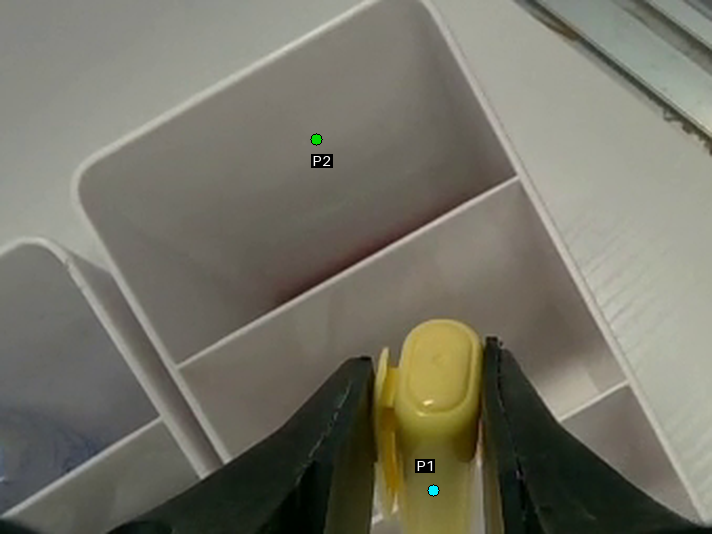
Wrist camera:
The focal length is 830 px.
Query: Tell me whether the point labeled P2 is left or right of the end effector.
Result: left
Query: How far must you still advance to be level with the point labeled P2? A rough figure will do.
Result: 3 inches
